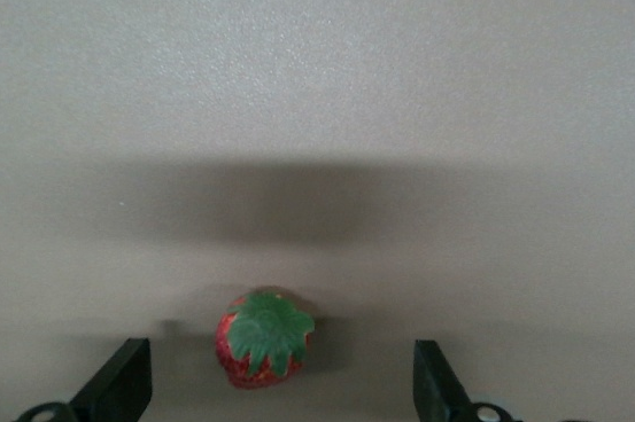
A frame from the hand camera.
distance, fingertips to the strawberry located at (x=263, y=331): 2 cm.
